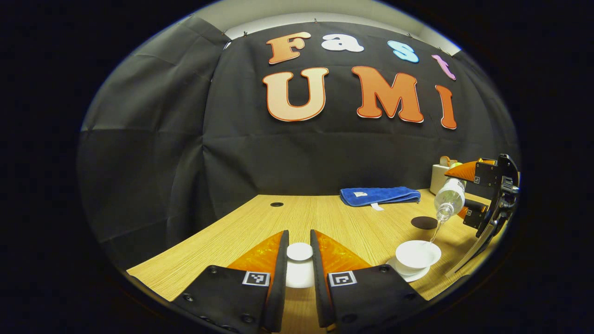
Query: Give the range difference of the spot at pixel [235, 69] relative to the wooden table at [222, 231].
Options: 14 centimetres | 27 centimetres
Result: 27 centimetres
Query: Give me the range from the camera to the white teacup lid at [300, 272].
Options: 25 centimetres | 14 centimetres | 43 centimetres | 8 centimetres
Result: 8 centimetres
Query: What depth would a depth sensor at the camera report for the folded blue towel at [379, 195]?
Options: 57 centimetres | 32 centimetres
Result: 57 centimetres
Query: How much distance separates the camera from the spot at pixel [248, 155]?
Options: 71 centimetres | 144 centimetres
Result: 71 centimetres
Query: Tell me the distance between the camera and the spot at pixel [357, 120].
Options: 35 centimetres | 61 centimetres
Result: 61 centimetres
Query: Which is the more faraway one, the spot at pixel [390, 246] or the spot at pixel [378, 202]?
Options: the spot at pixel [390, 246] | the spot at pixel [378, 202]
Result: the spot at pixel [378, 202]
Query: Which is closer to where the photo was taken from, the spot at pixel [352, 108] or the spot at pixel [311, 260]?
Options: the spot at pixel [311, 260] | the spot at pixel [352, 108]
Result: the spot at pixel [311, 260]
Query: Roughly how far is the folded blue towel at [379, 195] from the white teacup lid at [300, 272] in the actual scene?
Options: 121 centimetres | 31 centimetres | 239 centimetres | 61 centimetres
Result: 61 centimetres
